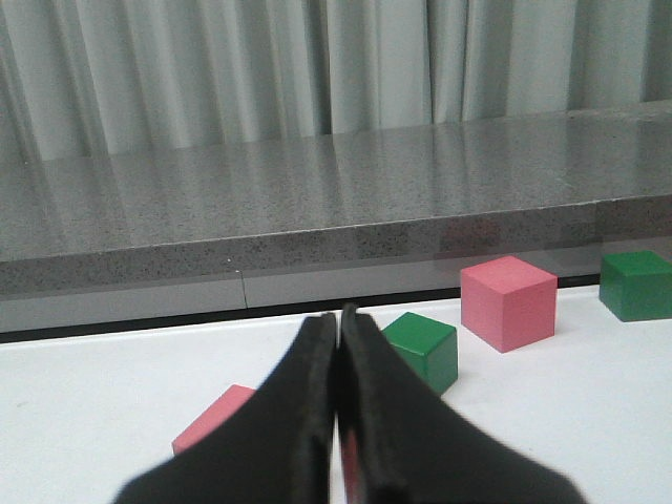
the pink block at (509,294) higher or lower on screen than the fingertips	higher
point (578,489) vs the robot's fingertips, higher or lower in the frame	lower
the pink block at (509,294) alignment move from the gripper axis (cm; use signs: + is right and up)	[15.1, -13.2]
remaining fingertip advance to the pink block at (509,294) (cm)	29.3
